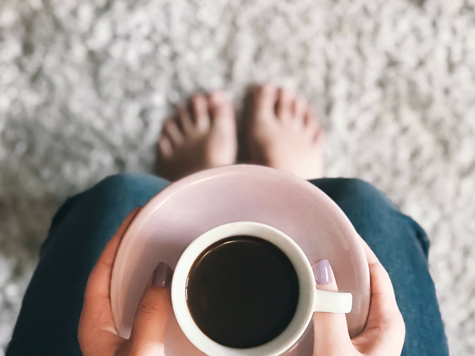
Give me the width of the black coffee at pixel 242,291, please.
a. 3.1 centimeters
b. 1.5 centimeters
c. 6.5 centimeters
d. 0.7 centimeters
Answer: c
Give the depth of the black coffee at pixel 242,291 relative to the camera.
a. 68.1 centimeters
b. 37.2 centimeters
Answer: b
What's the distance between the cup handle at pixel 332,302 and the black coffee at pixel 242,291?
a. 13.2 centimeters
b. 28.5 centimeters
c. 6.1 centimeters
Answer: c
